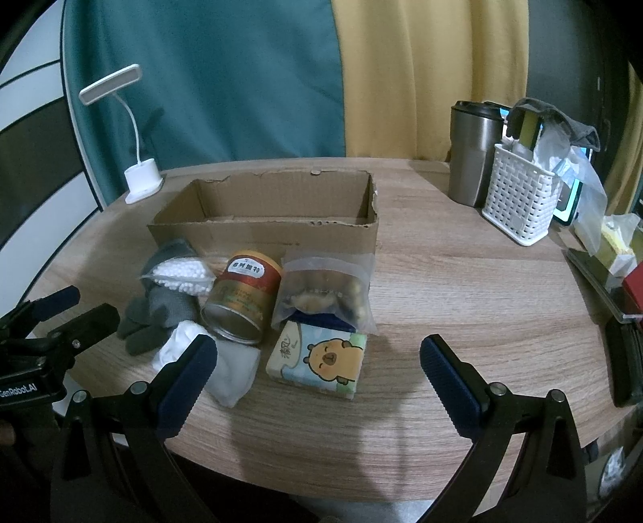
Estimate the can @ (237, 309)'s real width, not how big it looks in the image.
0.051 m
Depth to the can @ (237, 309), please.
0.167 m
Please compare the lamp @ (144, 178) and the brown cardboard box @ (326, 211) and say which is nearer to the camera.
the brown cardboard box
